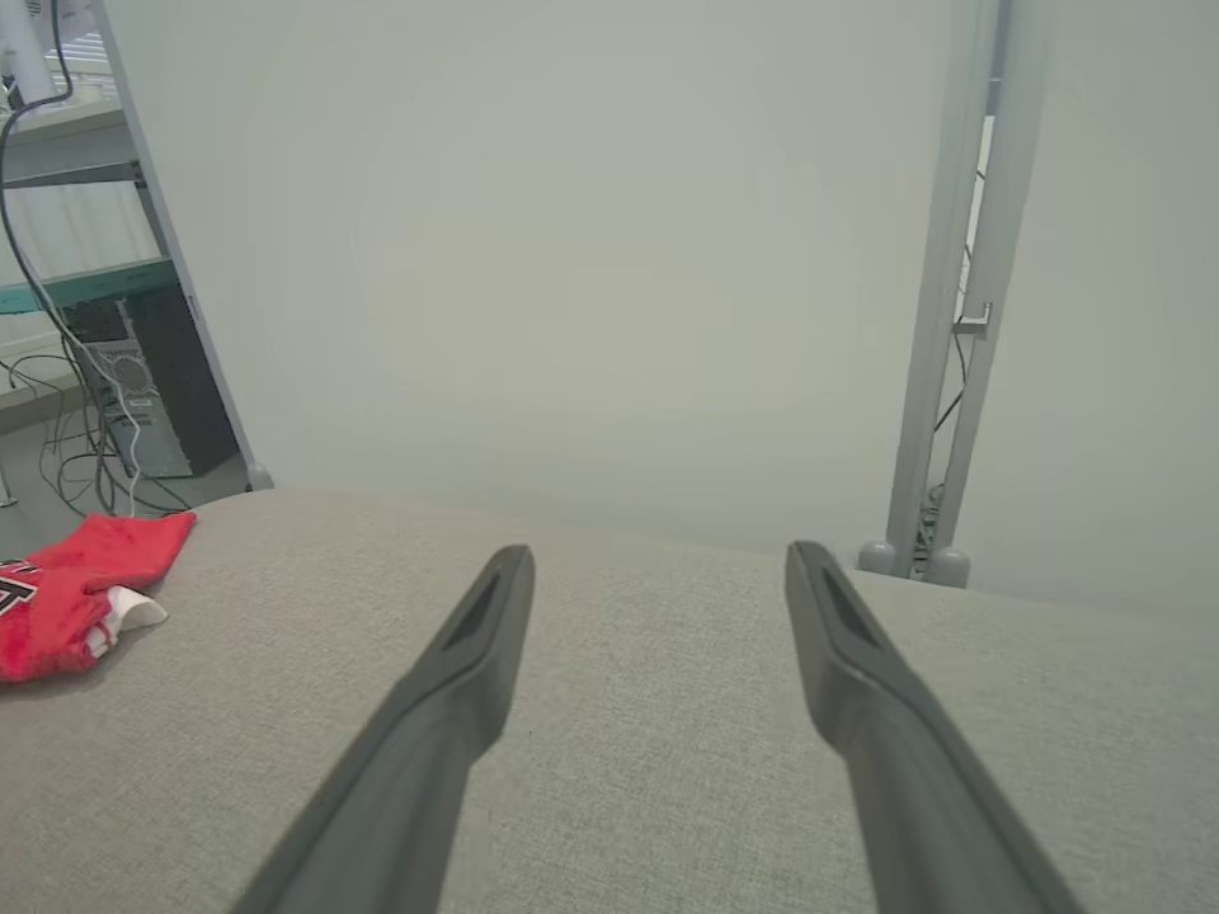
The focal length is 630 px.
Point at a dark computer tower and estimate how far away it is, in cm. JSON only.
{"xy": [135, 331], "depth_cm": 142.8}
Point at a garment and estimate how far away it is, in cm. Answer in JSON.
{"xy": [5, 626], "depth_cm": 35.0}
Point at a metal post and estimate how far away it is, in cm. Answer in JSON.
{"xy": [1021, 99], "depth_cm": 49.2}
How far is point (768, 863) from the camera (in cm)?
23.7
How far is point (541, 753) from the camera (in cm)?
28.9
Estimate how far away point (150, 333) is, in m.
1.474
